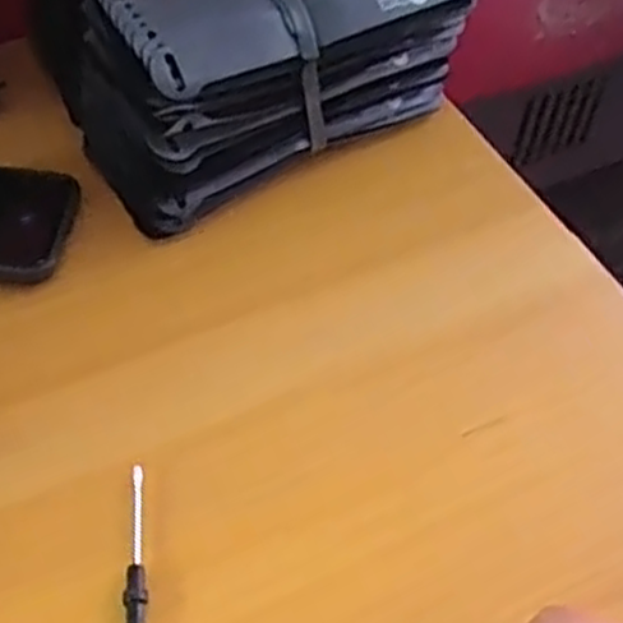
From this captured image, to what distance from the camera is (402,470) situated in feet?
1.46

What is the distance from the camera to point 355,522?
0.43 m

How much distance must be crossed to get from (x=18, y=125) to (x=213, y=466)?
26.1cm

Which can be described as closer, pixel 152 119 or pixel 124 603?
pixel 124 603

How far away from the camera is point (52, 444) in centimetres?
43.3

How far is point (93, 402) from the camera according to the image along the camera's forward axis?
449 millimetres

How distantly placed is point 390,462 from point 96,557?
5.46 inches

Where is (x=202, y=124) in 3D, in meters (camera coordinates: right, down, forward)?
(-0.055, -0.094, 0.478)

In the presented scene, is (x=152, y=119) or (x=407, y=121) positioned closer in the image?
(x=152, y=119)

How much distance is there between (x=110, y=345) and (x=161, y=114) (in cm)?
11.7

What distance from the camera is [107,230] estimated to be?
520 millimetres

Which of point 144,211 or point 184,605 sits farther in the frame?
point 144,211

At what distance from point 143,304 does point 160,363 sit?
0.04 metres

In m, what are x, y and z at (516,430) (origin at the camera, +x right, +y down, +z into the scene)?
(0.096, 0.056, 0.457)

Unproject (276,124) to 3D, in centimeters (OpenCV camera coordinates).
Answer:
(-1.9, -10.0, 51.2)

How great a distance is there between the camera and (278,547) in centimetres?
41.4

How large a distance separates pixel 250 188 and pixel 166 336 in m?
0.11

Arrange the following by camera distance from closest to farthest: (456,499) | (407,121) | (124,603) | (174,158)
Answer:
(124,603) < (456,499) < (174,158) < (407,121)

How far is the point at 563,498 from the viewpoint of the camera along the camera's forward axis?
44.1 centimetres

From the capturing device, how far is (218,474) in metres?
0.43

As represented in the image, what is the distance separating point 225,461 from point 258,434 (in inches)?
0.84

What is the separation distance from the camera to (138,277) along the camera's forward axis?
499mm

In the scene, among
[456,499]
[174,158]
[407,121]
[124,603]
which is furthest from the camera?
[407,121]
